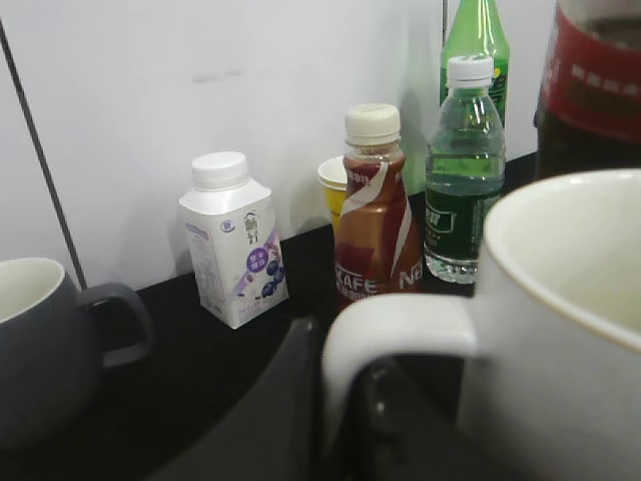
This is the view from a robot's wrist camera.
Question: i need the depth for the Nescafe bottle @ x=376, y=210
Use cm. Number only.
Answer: 28.7

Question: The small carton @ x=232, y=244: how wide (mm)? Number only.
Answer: 66

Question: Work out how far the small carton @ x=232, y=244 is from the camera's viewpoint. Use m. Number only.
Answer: 0.340

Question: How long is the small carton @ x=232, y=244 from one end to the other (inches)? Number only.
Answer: 4.9

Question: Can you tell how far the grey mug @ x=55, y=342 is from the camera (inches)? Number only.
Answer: 10.7

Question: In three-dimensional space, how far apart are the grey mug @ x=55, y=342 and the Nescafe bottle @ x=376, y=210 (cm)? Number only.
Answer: 19.3

